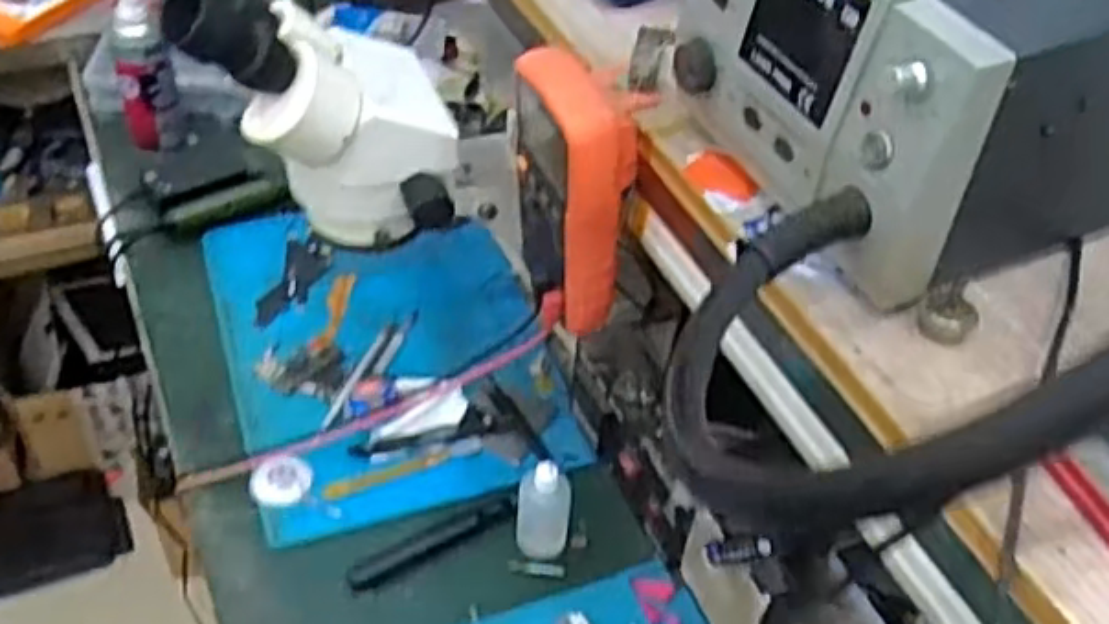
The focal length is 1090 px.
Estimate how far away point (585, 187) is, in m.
0.657
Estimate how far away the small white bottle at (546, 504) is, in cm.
74.6
